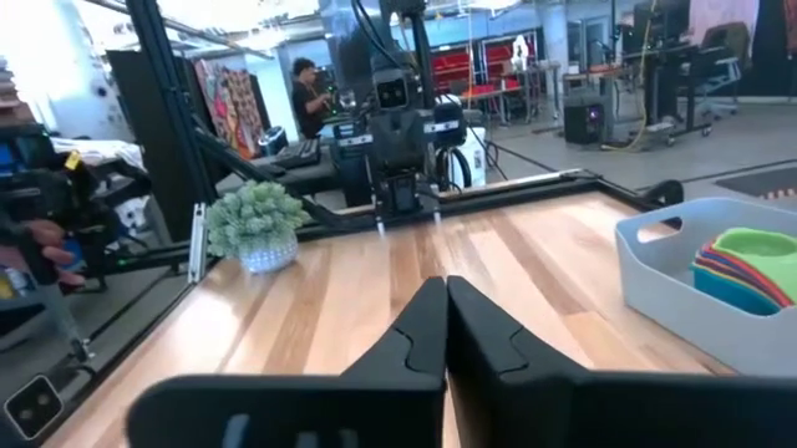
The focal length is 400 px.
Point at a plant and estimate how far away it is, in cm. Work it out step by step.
Location: (255, 217)
Endpoints: (208, 226), (300, 206)
Apparent span = √((300 − 208)² + (226 − 206)²) = 94 px
True span ≈ 14.1 cm
Distance from the camera = focal length × true span ÷ apparent span = 400 × 14.1 ÷ 94 = 60.0 cm
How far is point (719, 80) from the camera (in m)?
4.225
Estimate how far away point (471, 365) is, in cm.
7.4
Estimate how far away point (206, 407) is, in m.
0.034
